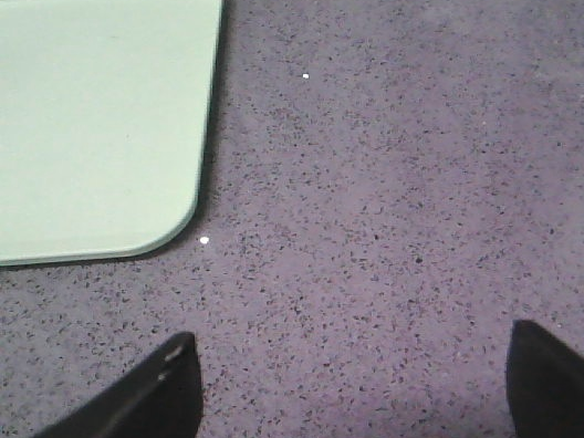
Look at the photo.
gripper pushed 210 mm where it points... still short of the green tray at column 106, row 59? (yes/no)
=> yes
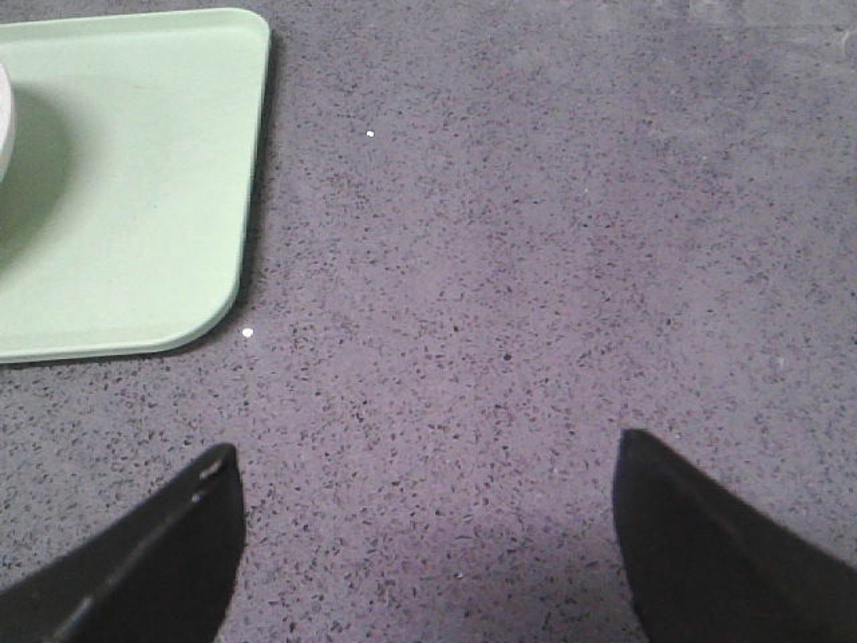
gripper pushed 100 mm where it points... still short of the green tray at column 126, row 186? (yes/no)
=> yes
